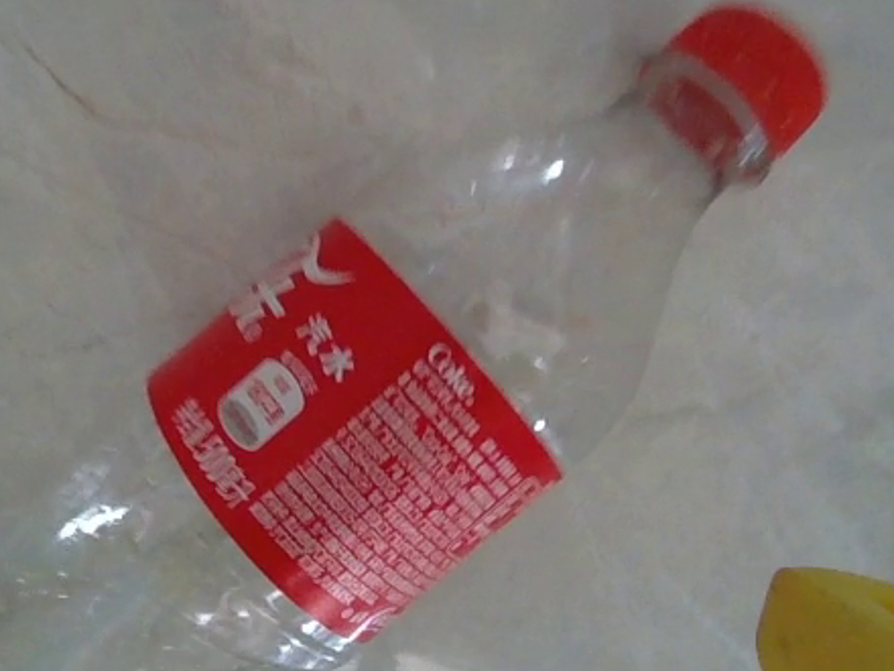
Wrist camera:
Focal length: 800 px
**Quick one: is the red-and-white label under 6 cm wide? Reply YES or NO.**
YES.

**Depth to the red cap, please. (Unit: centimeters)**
13.9 cm.

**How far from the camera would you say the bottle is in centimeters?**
11.9 cm.

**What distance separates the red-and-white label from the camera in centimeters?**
12.0 cm.

